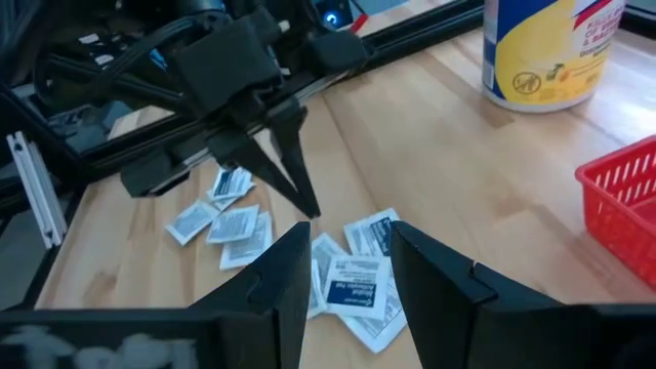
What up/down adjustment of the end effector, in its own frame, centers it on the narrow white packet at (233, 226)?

Down by 0.104 meters

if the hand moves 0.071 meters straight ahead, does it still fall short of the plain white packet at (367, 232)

Yes

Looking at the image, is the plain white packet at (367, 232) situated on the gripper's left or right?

Right

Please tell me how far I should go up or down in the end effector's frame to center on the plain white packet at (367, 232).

Down by 0.087 meters

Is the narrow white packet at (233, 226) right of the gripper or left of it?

Left

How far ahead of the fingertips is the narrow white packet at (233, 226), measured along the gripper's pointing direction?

0.210 meters

